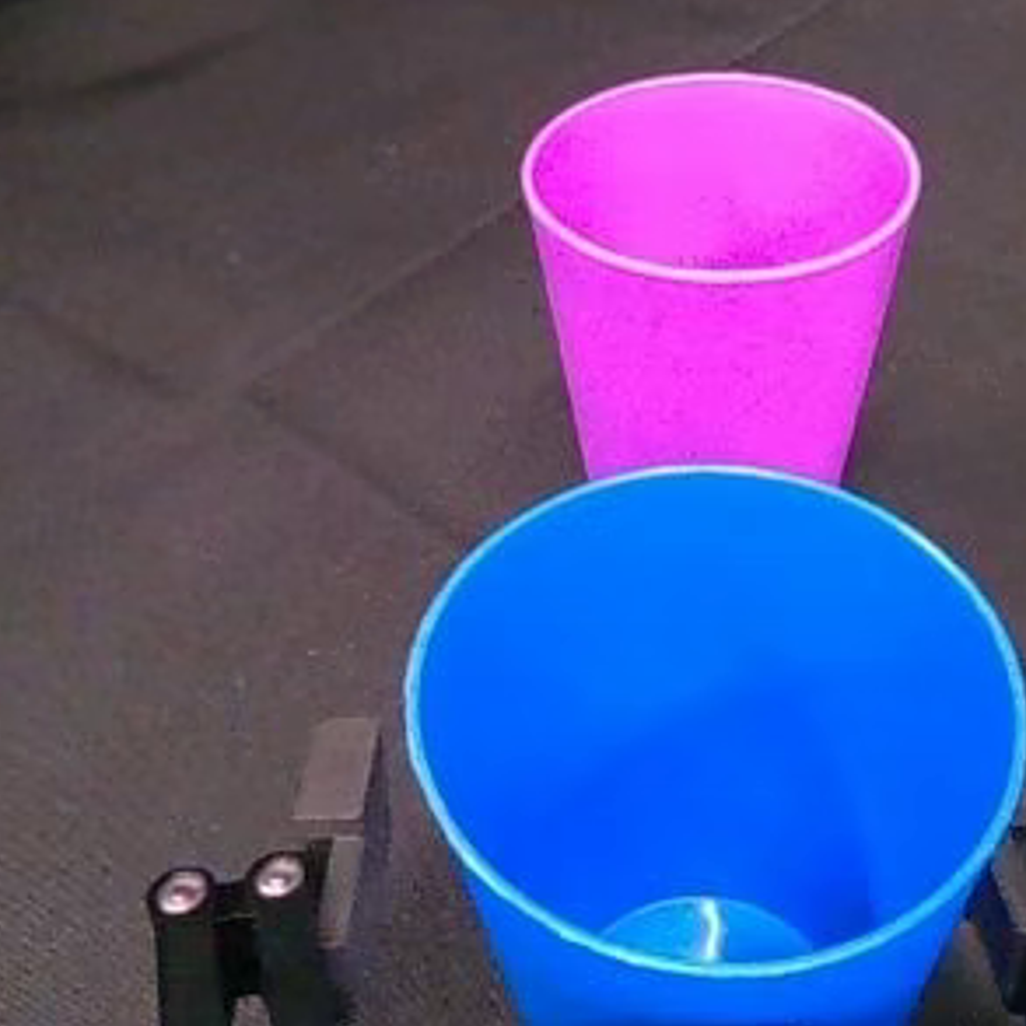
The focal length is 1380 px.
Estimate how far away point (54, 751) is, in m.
0.236
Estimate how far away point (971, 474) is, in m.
0.281
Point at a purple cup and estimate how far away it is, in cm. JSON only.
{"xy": [719, 215], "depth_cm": 26.1}
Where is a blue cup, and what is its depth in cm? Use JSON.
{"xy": [719, 712], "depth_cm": 18.5}
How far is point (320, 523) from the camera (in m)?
0.277
